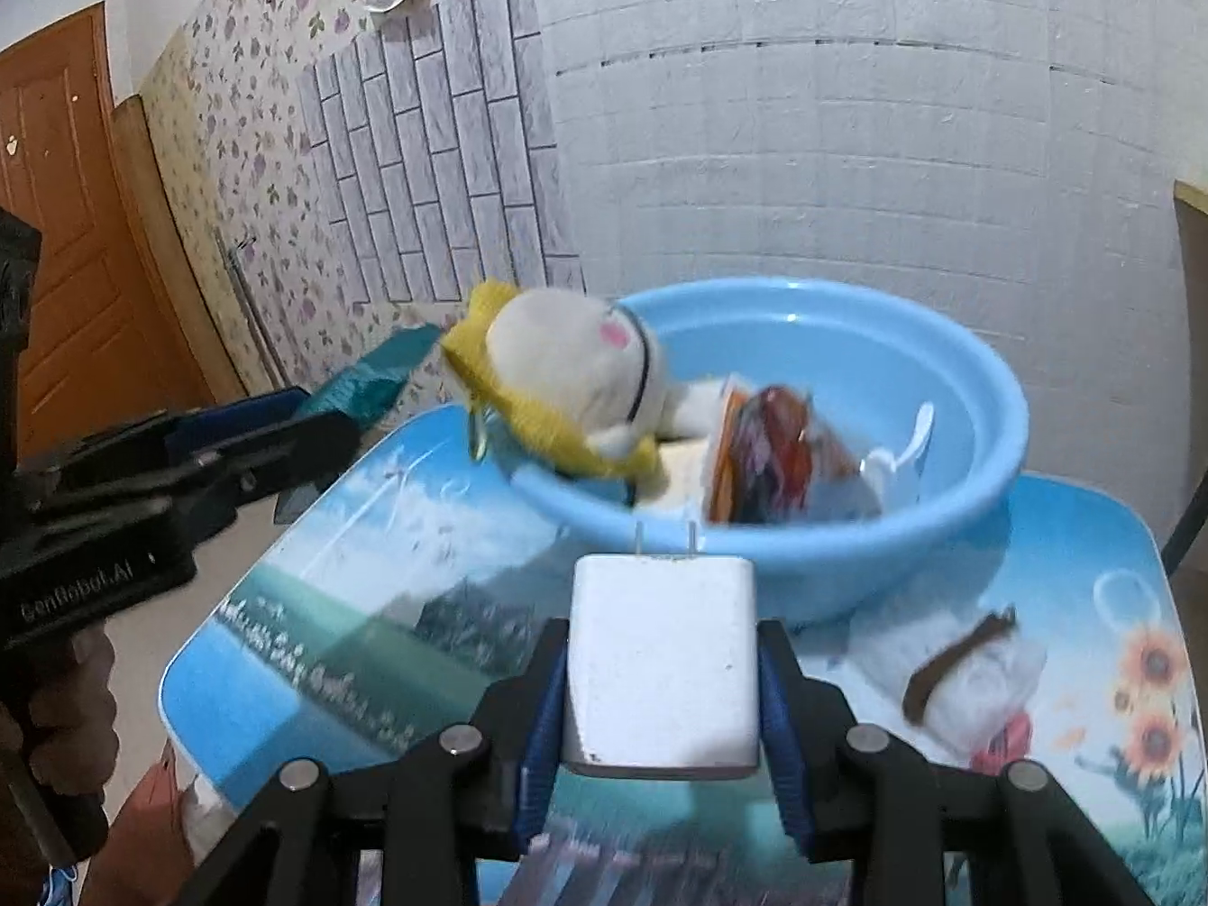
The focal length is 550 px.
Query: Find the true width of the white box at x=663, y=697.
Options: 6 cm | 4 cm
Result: 4 cm
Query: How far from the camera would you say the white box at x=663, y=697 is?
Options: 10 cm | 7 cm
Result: 10 cm
